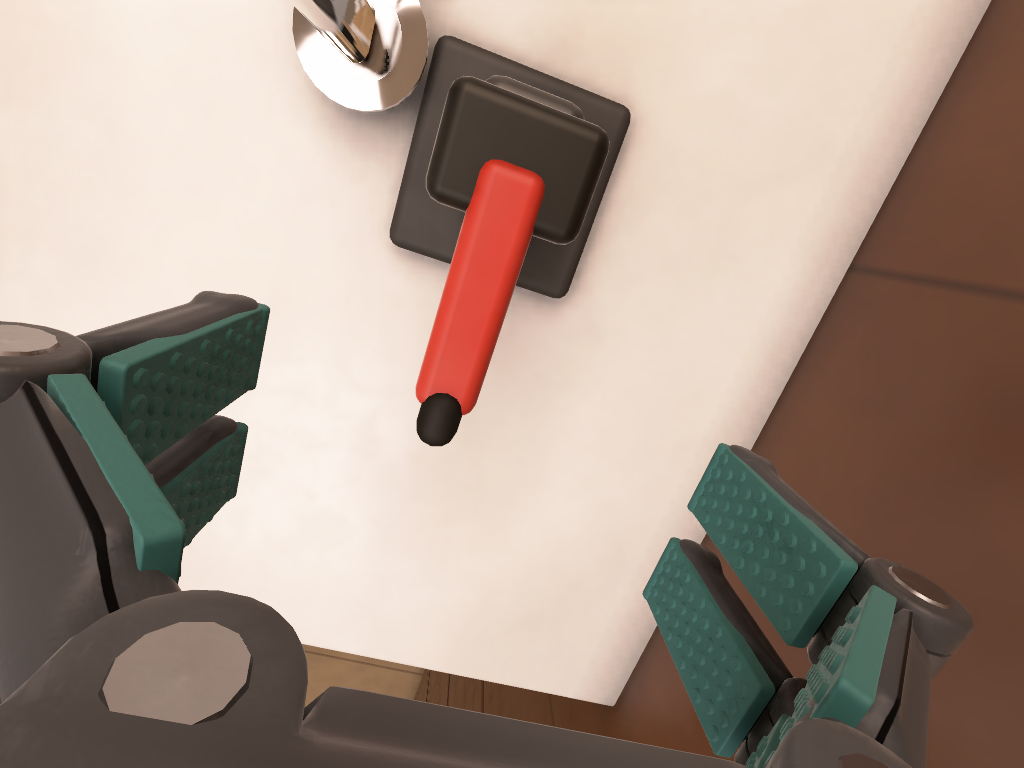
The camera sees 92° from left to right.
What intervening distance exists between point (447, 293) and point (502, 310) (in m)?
0.025

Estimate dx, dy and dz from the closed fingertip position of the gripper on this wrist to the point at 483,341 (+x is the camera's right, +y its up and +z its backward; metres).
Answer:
(-0.005, 0.040, -0.096)

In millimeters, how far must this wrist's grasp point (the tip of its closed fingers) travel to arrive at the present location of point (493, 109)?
146

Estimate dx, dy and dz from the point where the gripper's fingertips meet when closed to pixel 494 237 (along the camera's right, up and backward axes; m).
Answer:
(0.001, 0.082, -0.081)

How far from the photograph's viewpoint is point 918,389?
268 millimetres

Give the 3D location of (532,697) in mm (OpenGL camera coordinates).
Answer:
(28, -423, -673)

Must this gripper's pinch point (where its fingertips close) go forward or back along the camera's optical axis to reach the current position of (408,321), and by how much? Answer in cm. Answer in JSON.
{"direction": "forward", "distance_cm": 21.2}

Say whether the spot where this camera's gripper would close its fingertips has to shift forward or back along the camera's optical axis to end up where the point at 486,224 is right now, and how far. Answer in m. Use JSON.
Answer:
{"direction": "forward", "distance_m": 0.079}

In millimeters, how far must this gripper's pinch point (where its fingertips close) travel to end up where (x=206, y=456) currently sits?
60

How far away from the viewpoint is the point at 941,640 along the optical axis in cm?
7.7

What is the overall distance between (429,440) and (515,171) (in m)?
0.123

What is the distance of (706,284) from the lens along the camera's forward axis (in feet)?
1.119

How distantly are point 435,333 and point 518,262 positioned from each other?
4.8 centimetres

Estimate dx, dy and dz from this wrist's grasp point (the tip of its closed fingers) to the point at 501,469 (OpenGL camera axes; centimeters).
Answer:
(0.0, -4.4, -25.3)

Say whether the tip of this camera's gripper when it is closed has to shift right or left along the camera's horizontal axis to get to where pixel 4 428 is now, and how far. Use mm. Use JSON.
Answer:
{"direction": "left", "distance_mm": 47}

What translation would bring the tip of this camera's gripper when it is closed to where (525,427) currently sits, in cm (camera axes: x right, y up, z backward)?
(1.8, -1.1, -24.2)

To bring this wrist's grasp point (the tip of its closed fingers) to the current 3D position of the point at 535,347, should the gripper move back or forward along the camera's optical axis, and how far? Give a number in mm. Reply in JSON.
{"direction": "forward", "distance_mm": 222}

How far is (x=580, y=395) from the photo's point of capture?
1.192ft

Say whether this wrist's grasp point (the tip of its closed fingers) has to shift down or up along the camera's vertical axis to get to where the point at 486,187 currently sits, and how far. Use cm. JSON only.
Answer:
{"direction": "up", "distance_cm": 10.1}

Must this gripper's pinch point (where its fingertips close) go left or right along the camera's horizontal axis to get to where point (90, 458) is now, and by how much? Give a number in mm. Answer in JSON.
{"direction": "left", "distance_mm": 34}
